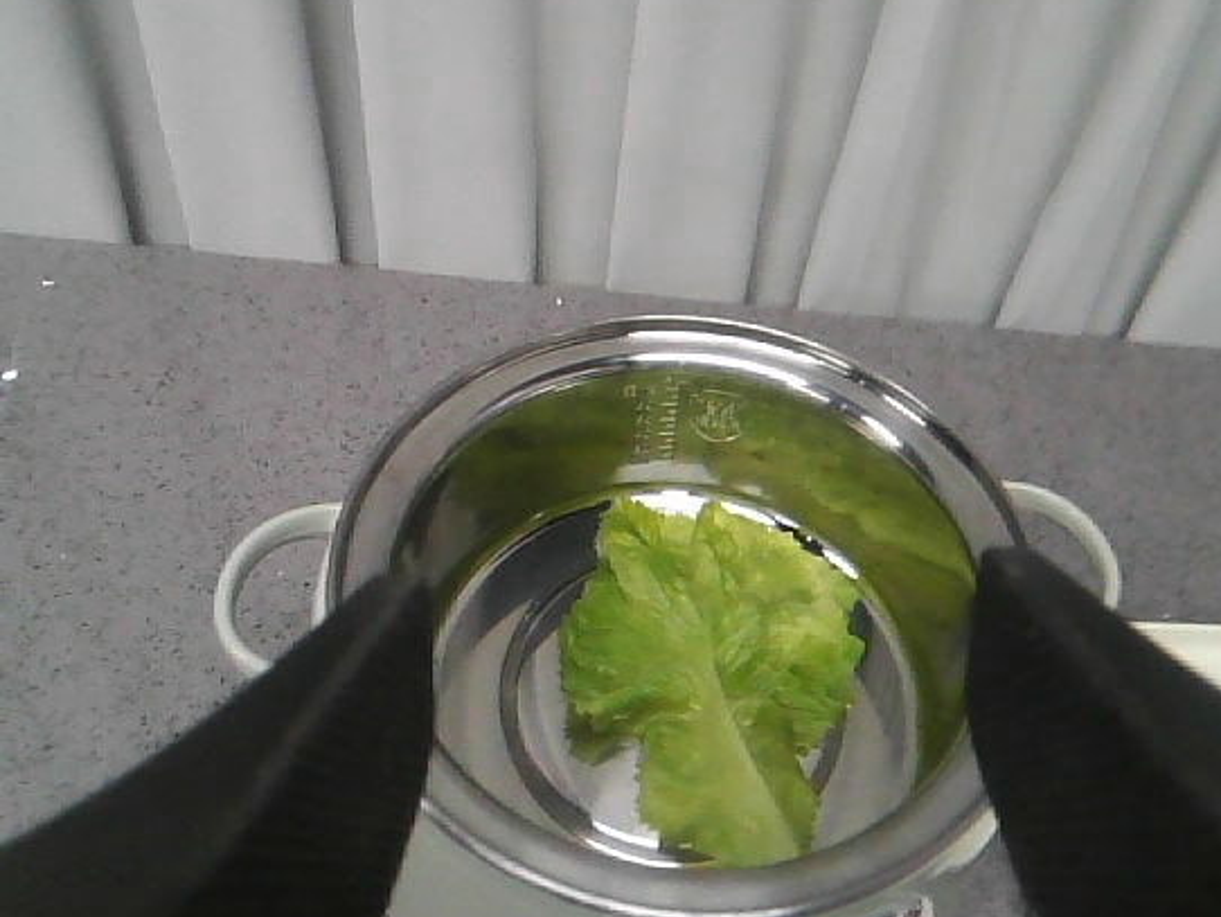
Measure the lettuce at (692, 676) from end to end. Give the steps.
Actual size ≈ 10.6 cm
Endpoints: (561, 641), (839, 716)
Size in the image = √((839 − 561)² + (716 − 641)²) = 288 px
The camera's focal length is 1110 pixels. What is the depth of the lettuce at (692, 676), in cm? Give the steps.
Depth = focal length × actual size / size in the image = 1110 × 10.6 / 288 = 40.9 cm
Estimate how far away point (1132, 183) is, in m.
0.63
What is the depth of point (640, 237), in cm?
66.4
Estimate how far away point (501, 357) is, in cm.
43.0
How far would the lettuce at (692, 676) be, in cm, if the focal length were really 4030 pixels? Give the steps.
Depth = focal length × actual size / size in the image = 4030 × 10.6 / 288 = 148.3 cm
